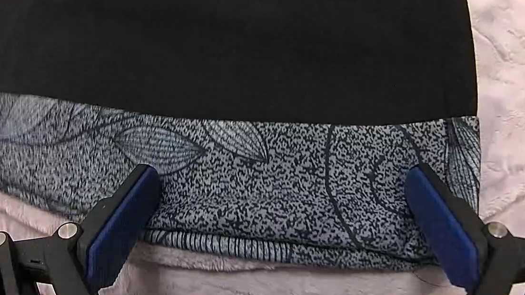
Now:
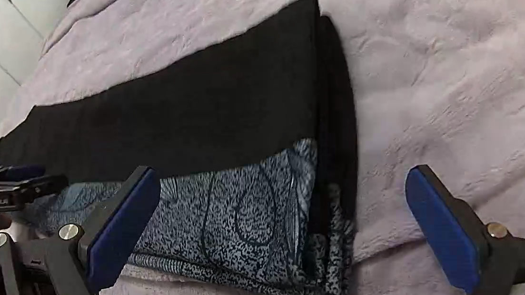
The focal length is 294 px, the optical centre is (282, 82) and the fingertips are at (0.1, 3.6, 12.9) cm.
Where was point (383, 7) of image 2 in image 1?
[478, 5]
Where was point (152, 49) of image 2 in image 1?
out of view
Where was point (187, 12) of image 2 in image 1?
out of view
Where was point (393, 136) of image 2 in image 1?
[490, 119]
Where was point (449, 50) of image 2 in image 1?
[518, 62]
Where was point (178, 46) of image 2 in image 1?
out of view
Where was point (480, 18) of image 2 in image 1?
out of view
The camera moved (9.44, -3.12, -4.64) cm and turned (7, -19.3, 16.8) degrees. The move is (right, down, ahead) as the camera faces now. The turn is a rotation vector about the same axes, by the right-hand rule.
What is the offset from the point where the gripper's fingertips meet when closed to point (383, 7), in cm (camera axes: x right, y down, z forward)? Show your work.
Same point in image 1: (478, 5)
Lens distortion: too large to triangulate
Estimated depth ≈ 16.6 cm
Right of the camera ≈ 6.2 cm
Down from the camera ≈ -4.5 cm
From the fingertips = (right, down, depth) - fingertips = (6.2, -4.5, 16.6) - (0.1, 3.6, 12.9) = (6.1, -8.1, 3.7) cm
Between the fingers? no
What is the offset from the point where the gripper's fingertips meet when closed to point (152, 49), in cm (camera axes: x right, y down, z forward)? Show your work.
Same point in image 1: out of view, so can't triangulate
Estimated depth ≈ 29.9 cm
Right of the camera ≈ -14.3 cm
Down from the camera ≈ -3.7 cm
From the fingertips = (right, down, depth) - fingertips = (-14.3, -3.7, 29.9) - (0.1, 3.6, 12.9) = (-14.4, -7.3, 17.0) cm
Between the fingers? no
